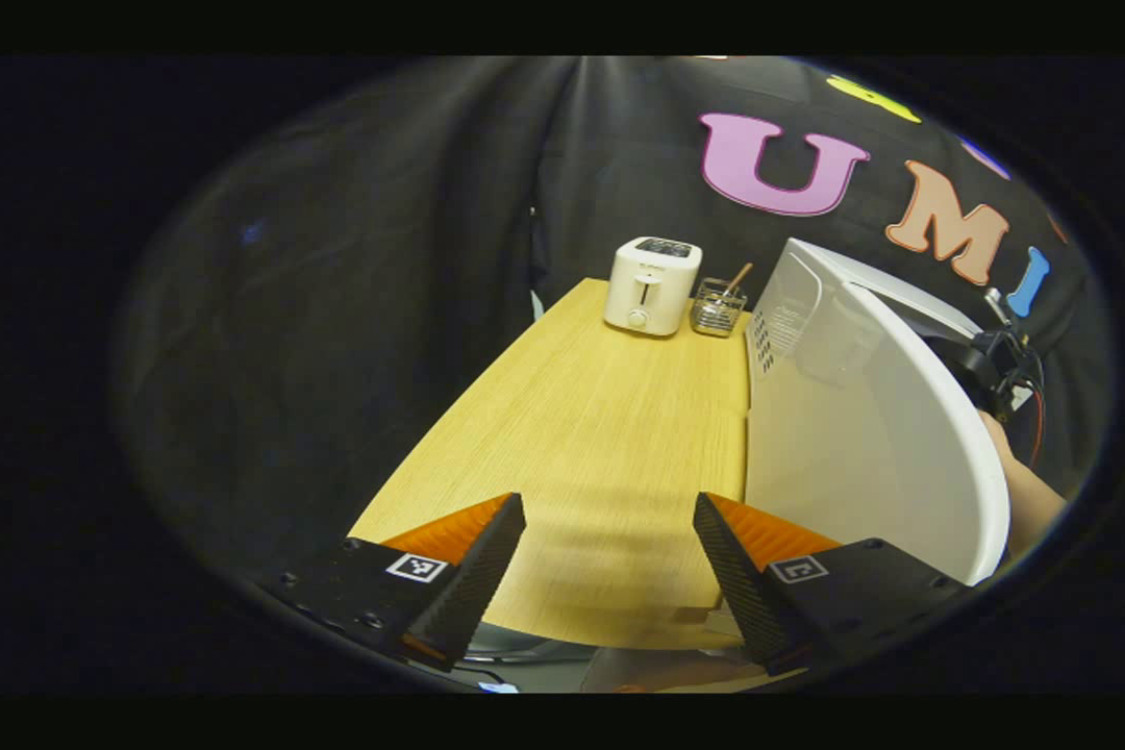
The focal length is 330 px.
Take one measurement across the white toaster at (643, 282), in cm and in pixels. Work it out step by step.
Real size ≈ 12.3 cm
Endpoints: (610, 274), (690, 294)
Size in pixels = √((690 - 610)² + (294 - 274)²) = 82 px
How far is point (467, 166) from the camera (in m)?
0.381
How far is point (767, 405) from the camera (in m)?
0.351
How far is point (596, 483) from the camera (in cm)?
30.2
